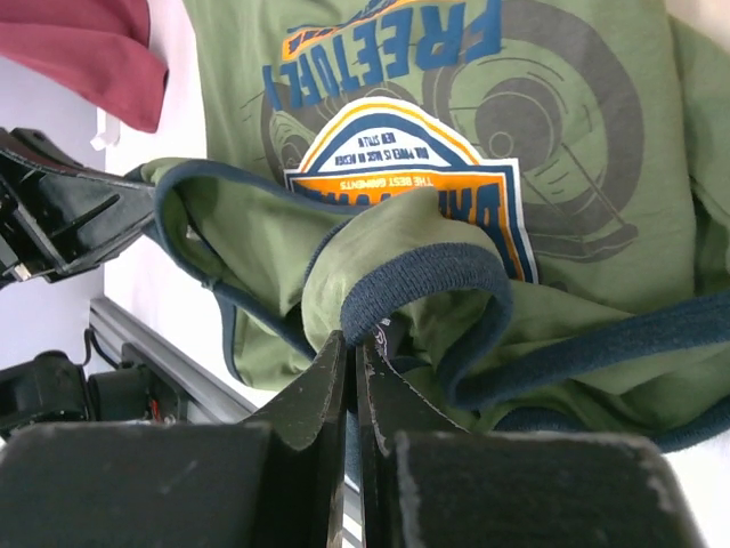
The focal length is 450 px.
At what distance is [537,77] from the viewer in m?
0.16

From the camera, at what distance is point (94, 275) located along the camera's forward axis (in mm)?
736

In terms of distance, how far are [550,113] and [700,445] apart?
0.426 ft

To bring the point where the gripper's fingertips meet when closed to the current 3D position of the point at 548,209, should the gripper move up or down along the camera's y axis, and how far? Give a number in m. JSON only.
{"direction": "up", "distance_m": 0.046}

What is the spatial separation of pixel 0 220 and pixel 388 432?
31.1 centimetres

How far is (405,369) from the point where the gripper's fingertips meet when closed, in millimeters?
64

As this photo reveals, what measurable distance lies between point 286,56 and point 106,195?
5.62 inches

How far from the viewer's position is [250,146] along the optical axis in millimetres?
322

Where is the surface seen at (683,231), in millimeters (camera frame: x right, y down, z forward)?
(105, -15, 145)

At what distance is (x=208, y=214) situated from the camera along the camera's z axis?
0.942 ft

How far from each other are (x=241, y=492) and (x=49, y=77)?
59.5 cm

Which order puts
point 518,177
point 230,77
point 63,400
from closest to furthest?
point 518,177, point 230,77, point 63,400

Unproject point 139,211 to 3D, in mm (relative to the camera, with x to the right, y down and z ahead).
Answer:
(-143, -42, 282)

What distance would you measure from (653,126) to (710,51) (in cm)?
2.8

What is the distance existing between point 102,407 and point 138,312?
139 millimetres

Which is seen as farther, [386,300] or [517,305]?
[517,305]

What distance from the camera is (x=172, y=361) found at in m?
0.50

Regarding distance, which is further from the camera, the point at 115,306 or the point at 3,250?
the point at 115,306

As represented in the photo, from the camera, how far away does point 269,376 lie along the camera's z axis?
0.31 meters

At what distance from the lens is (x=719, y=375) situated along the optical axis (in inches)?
5.94

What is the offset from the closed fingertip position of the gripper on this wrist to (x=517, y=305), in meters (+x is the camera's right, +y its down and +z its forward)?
(0.069, -0.008, 0.043)

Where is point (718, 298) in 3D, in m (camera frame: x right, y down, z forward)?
(0.106, 0.006, 0.133)

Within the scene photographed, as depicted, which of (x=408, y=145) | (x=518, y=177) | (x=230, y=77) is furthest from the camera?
(x=230, y=77)

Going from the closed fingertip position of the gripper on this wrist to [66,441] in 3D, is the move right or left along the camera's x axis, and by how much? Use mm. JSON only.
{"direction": "left", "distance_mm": 19}

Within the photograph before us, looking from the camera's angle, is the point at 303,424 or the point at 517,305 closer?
the point at 303,424

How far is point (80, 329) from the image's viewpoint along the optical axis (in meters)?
0.76

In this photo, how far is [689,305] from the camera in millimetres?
139
